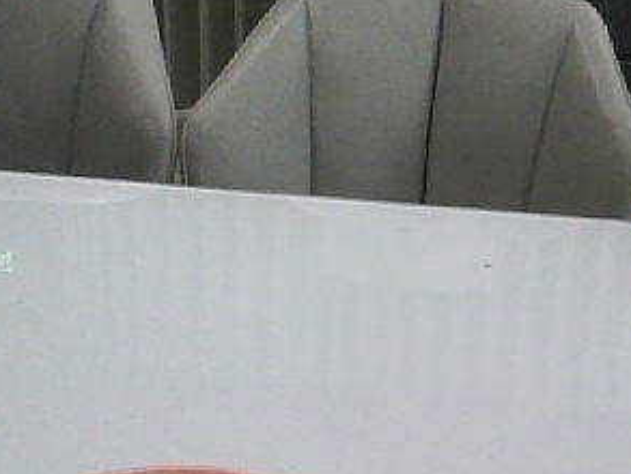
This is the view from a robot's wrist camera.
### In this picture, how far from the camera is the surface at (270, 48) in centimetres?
The camera is 113.4 cm from the surface at (270, 48).

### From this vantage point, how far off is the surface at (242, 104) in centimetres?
It's roughly 111.4 cm from the lens.

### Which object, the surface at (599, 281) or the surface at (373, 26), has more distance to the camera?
The surface at (373, 26) is more distant.

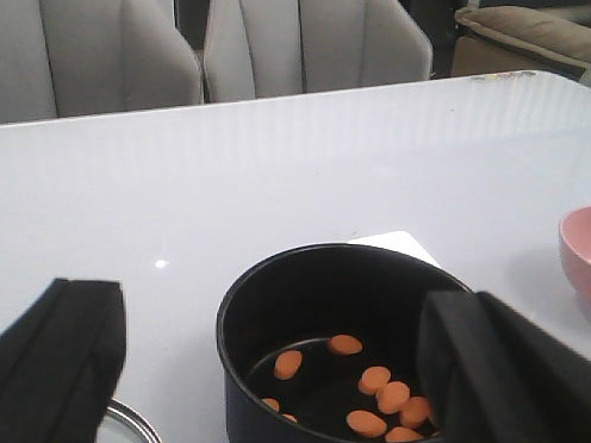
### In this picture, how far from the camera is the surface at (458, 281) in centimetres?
The camera is 39.0 cm from the surface at (458, 281).

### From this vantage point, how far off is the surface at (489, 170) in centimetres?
It's roughly 73.3 cm from the lens.

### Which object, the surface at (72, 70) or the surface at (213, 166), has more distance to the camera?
The surface at (72, 70) is more distant.

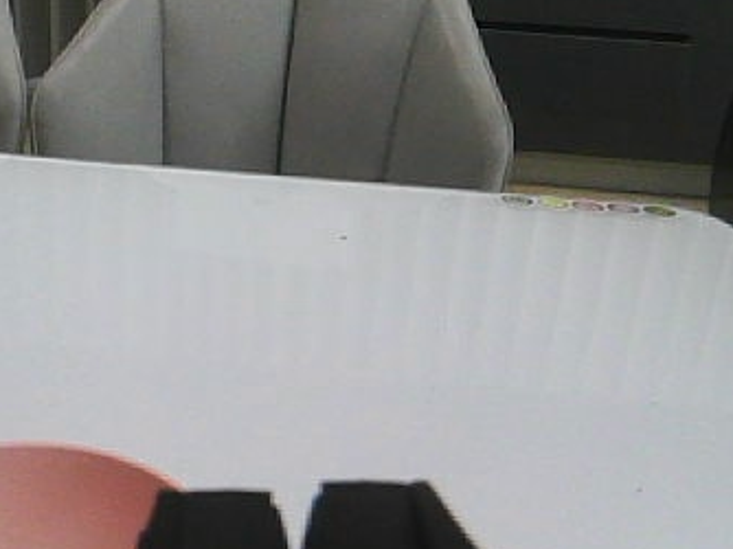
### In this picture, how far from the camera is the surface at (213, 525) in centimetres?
The camera is 10.4 cm from the surface at (213, 525).

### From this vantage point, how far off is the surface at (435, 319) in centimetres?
It's roughly 64.8 cm from the lens.

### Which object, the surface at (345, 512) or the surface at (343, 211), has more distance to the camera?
The surface at (343, 211) is more distant.

